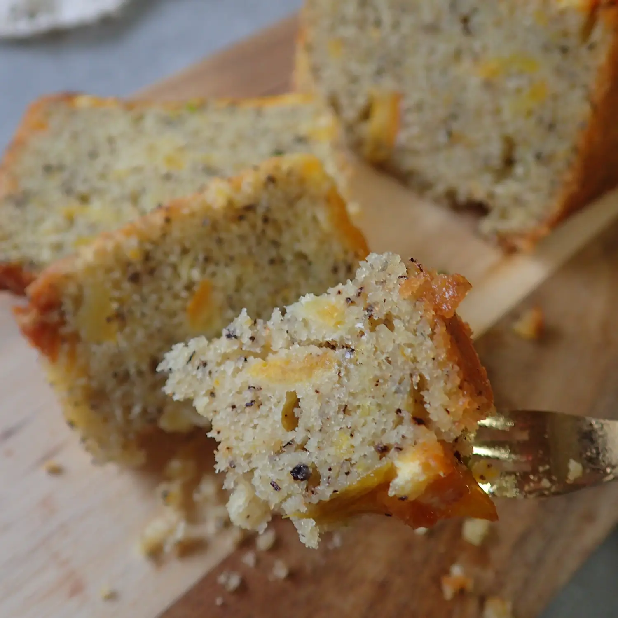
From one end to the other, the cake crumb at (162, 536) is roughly 1.2 centimetres.
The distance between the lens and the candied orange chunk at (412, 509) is 17.2 centimetres.
